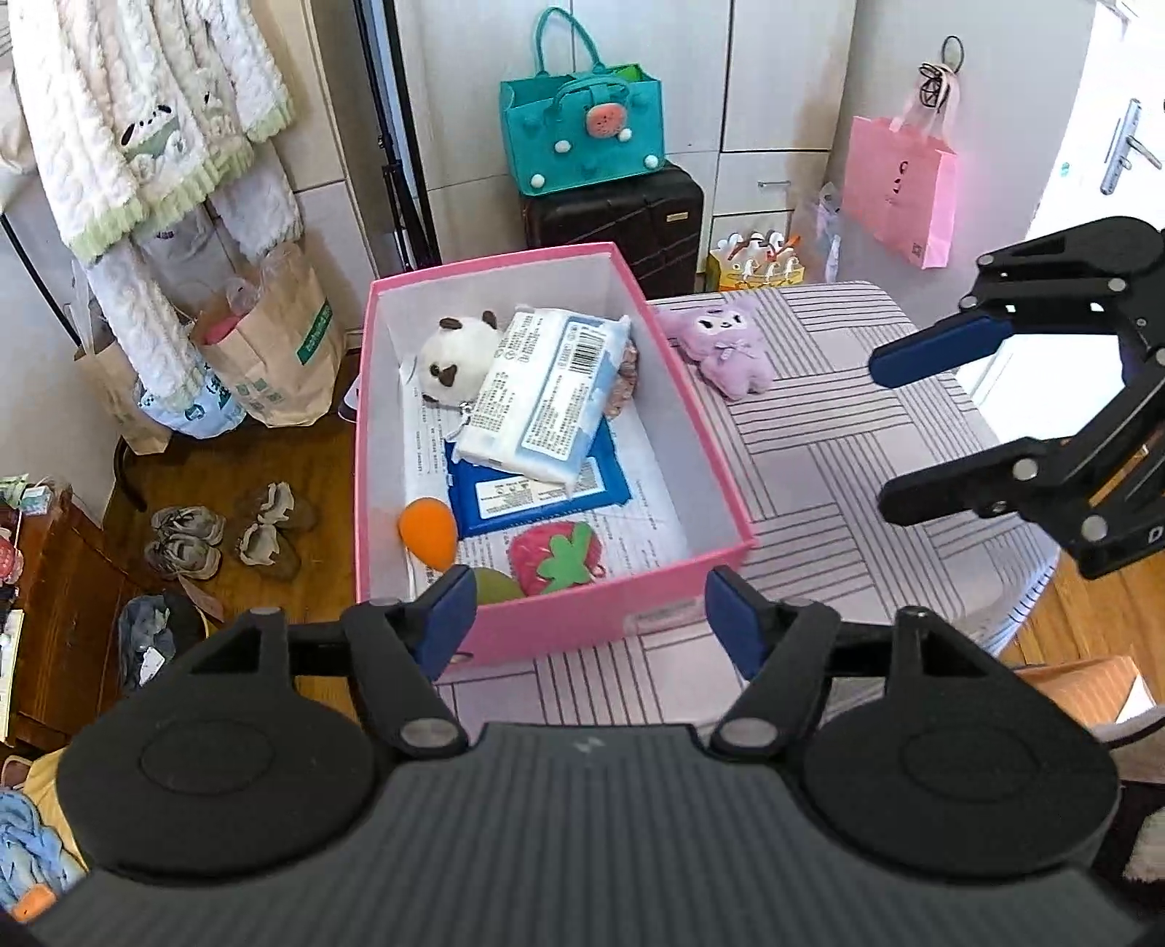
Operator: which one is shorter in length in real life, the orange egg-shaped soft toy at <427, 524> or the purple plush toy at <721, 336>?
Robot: orange egg-shaped soft toy
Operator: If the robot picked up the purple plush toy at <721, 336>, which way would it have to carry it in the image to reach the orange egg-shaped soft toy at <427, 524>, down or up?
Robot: down
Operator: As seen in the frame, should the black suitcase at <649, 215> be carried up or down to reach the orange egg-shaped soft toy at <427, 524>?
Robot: down
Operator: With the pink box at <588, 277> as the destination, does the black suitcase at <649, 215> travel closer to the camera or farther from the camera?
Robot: closer
